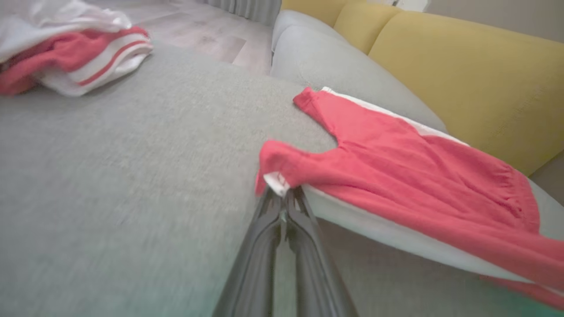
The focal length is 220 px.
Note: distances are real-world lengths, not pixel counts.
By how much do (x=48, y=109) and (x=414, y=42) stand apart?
4.417 ft

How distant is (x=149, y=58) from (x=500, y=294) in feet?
1.45

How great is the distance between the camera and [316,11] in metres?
2.31

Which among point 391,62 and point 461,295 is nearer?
point 461,295

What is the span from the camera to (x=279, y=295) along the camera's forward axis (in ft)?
0.39

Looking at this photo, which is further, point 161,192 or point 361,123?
point 361,123

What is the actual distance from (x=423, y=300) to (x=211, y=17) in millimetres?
2994

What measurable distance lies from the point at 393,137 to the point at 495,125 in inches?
23.98

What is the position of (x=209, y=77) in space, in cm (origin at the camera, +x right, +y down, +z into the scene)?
(-9.4, -11.7, 27.5)

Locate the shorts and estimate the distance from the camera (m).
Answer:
(396,176), 0.202 m

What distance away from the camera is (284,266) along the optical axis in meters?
0.13

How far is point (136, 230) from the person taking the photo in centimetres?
11.8

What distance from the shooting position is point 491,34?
69.6 centimetres

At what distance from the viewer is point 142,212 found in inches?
4.94

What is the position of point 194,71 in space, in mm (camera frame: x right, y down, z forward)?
(-114, -128, 280)

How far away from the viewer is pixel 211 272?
4.59 inches

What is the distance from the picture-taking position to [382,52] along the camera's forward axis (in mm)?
1299

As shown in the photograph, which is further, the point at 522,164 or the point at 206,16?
the point at 206,16
